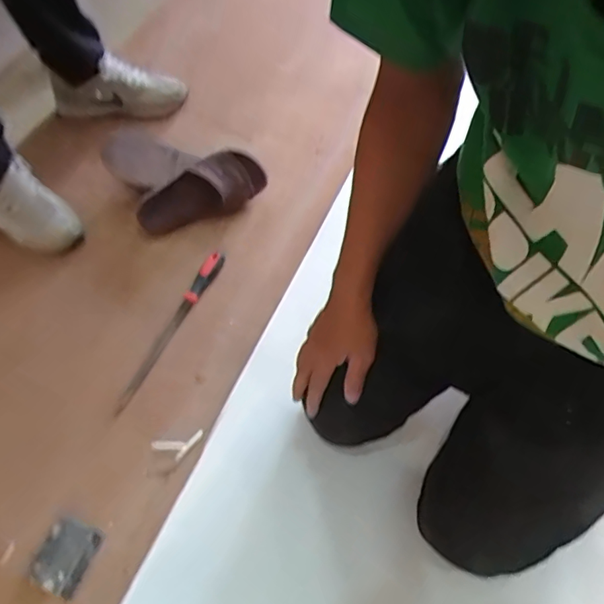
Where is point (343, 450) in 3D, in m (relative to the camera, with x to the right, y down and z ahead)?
(0.055, 0.193, 0.651)

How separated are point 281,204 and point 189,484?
1.677 ft

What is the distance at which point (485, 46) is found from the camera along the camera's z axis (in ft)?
0.924

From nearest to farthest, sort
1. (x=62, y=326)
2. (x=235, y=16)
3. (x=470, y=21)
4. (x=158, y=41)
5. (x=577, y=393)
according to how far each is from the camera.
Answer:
(x=470, y=21) < (x=577, y=393) < (x=62, y=326) < (x=158, y=41) < (x=235, y=16)

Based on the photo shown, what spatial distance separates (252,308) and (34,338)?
1.124 ft

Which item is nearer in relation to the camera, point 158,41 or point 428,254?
point 428,254

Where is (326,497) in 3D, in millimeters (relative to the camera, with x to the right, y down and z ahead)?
(30, 246, 628)

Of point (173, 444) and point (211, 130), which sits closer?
point (173, 444)

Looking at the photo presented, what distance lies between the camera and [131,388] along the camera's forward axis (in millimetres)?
750

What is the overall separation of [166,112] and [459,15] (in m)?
0.877

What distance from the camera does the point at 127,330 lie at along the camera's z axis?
2.631 ft

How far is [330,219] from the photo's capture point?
88.5 cm

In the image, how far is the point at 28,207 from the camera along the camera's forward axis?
33.77 inches

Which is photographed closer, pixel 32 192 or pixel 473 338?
pixel 473 338

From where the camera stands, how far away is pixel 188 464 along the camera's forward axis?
0.708 meters

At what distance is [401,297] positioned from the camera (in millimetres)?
580

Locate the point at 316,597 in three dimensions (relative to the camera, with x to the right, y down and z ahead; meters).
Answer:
(0.016, 0.343, 0.581)

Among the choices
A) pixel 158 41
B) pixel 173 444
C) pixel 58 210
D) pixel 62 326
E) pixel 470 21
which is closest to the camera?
pixel 470 21

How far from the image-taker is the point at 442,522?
22.14 inches

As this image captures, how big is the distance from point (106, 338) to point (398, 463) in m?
0.470

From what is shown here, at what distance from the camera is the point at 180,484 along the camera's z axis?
69.8 cm

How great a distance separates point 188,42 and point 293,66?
28.2 centimetres

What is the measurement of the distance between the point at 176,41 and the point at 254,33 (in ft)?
0.748
